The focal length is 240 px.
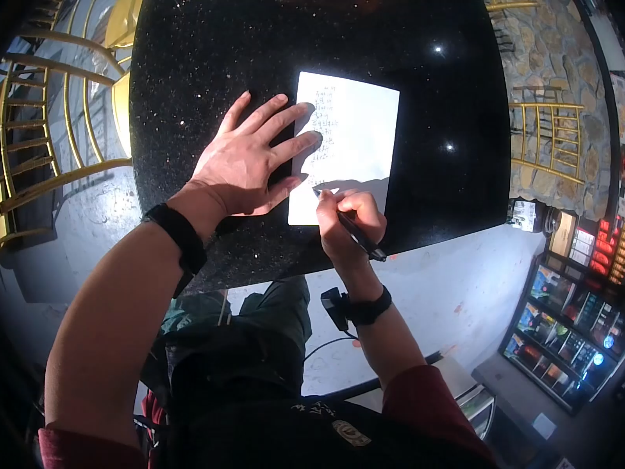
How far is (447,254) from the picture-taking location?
1.53 metres

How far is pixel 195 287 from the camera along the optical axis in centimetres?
32.3

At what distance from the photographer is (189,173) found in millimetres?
273

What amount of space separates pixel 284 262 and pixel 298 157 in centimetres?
15.0

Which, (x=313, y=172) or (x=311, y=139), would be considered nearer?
(x=311, y=139)

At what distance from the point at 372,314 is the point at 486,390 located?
214.0cm

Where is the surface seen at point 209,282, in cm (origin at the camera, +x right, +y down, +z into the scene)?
(-15.2, 6.9, 32.7)

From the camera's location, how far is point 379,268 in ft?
4.74

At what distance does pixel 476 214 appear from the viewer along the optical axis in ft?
1.38

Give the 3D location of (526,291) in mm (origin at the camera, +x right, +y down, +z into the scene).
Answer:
(2770, 745, 2123)

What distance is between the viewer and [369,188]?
34.2cm

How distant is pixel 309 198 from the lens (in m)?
0.33

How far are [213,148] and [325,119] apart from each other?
14.9 centimetres

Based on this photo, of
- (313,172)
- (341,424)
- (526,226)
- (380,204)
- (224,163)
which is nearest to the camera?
(341,424)

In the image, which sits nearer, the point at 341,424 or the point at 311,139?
the point at 341,424

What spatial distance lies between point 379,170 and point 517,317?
3436 mm

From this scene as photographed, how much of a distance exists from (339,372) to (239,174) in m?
1.75

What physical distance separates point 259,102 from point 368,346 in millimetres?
383

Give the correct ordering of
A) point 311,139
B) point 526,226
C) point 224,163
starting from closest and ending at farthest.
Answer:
1. point 224,163
2. point 311,139
3. point 526,226

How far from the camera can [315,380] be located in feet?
5.42

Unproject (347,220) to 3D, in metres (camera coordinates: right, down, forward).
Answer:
(0.041, -0.016, 0.282)

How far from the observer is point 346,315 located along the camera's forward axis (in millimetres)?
351

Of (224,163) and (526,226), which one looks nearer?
(224,163)
